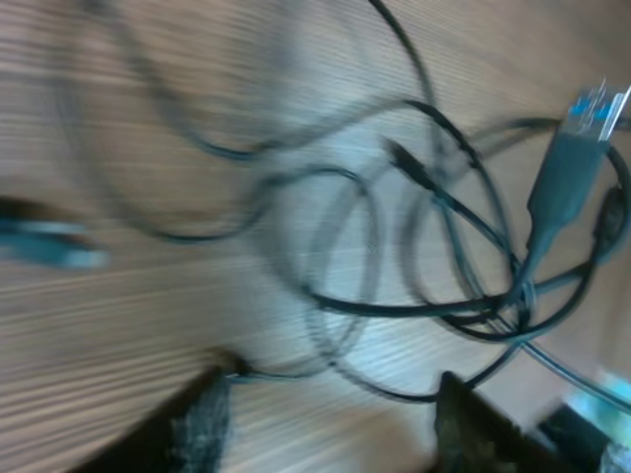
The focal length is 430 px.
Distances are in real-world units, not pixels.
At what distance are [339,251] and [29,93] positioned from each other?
0.572 ft

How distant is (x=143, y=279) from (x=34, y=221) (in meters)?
0.050

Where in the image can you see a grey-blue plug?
[568, 166]

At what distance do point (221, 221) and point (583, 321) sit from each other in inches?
24.58

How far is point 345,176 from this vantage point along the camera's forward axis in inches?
9.98

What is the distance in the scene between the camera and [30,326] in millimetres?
177

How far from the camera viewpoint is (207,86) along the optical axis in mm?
190

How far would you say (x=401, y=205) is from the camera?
11.49 inches

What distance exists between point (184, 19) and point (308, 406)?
0.245 m

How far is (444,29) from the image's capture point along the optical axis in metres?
0.266

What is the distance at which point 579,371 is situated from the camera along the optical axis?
695 millimetres

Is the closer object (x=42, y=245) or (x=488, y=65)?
(x=42, y=245)

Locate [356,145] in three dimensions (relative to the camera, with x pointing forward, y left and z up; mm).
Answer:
(251, -25, 54)

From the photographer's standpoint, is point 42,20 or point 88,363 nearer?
point 42,20

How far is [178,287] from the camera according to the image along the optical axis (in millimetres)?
211

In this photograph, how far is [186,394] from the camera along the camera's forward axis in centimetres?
7.7

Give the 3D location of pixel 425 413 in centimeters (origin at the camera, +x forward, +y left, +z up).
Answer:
(40.5, -10.6, -17.1)

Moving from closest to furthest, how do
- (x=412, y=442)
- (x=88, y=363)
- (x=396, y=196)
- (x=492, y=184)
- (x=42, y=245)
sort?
(x=42, y=245) → (x=88, y=363) → (x=396, y=196) → (x=492, y=184) → (x=412, y=442)
